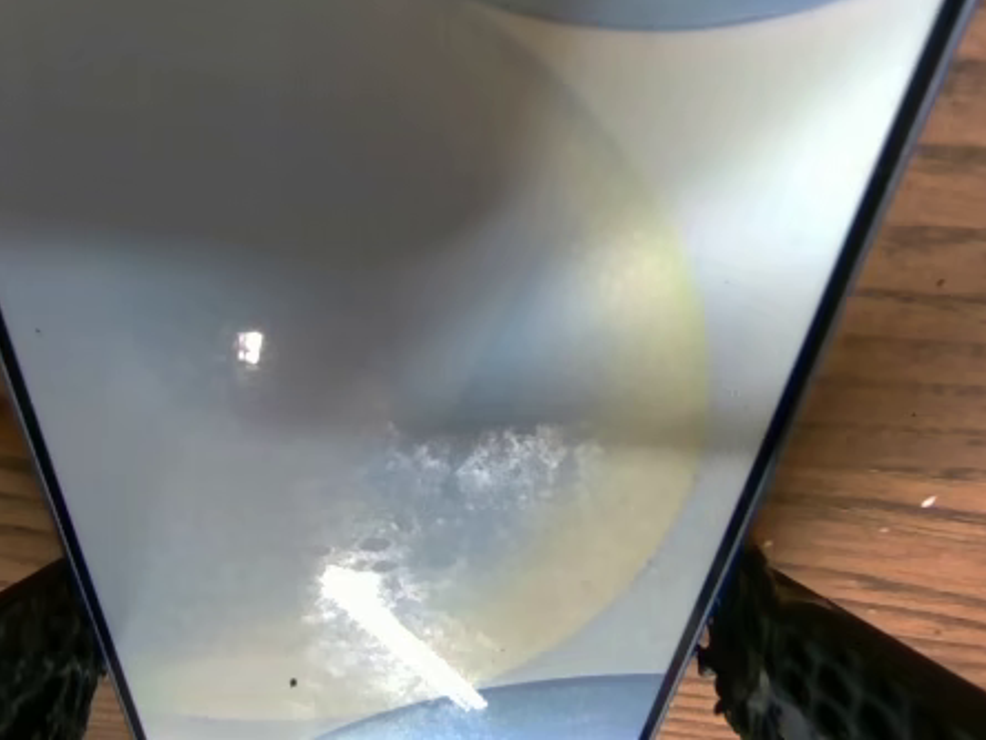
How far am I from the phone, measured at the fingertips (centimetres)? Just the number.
5.6

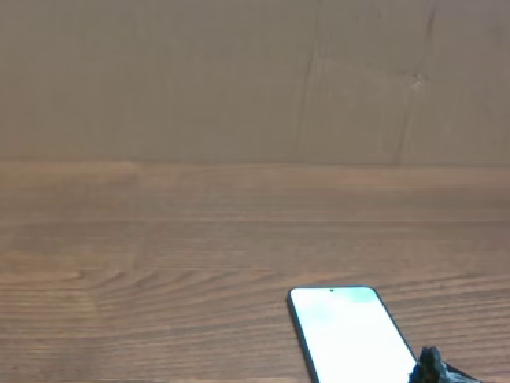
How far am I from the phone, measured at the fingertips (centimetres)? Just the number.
25.2

